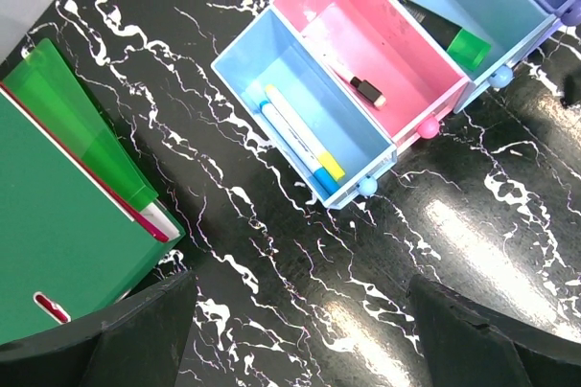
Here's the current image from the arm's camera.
Nearer to the end effector: the pink bin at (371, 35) or the blue-capped marker at (289, 134)? -> blue-capped marker
